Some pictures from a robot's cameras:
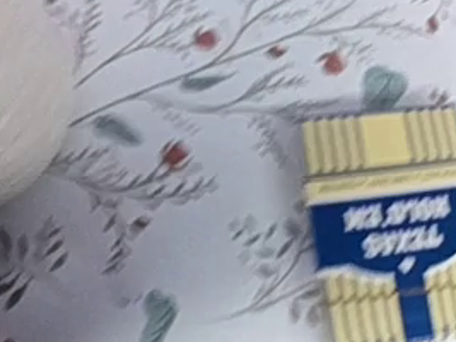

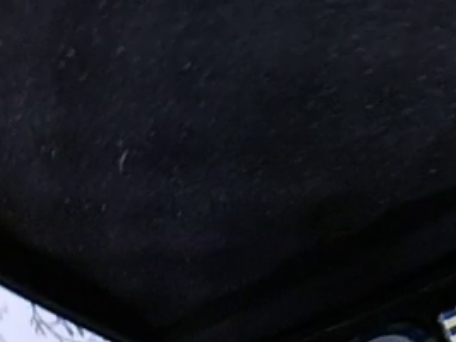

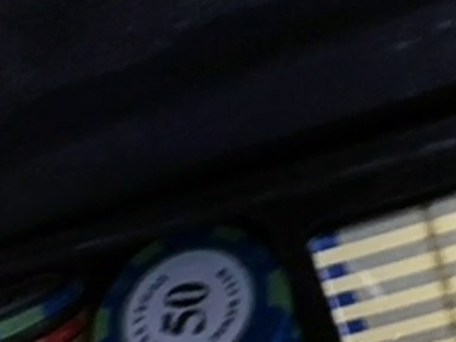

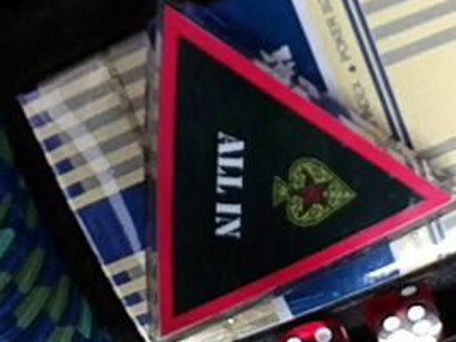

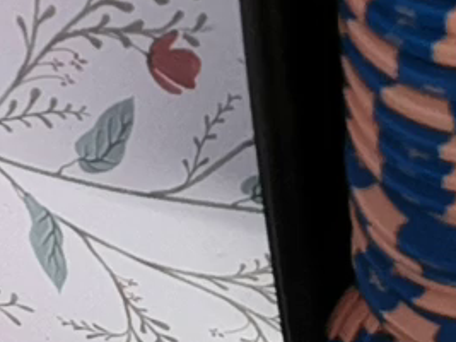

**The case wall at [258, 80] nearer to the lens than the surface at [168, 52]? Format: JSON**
{"value": true}

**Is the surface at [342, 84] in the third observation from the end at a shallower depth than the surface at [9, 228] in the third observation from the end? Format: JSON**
{"value": true}

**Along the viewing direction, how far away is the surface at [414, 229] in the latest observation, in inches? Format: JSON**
{"value_in": 2.9}

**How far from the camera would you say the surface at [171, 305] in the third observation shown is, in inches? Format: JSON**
{"value_in": 4.2}

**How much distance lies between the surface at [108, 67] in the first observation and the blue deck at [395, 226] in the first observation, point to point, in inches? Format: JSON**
{"value_in": 5.4}

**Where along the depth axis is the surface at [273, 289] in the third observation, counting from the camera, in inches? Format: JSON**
{"value_in": 4.0}

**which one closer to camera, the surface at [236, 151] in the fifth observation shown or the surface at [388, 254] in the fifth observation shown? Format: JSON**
{"value": "surface at [388, 254] in the fifth observation shown"}

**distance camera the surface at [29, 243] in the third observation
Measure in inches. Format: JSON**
{"value_in": 4.1}

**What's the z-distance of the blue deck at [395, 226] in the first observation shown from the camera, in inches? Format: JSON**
{"value_in": 8.1}

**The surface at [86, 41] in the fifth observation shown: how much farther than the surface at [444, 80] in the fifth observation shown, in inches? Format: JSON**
{"value_in": 2.3}

